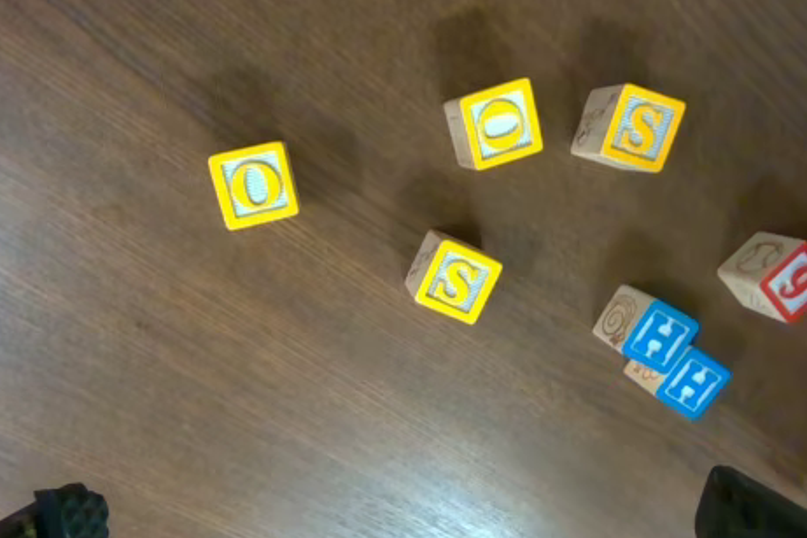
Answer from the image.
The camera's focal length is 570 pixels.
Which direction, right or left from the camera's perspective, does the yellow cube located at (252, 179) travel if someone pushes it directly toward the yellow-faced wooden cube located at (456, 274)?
right

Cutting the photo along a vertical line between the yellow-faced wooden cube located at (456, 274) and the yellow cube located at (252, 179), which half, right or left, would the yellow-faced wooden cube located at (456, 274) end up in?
right

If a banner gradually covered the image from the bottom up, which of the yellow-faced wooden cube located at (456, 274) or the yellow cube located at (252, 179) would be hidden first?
the yellow-faced wooden cube

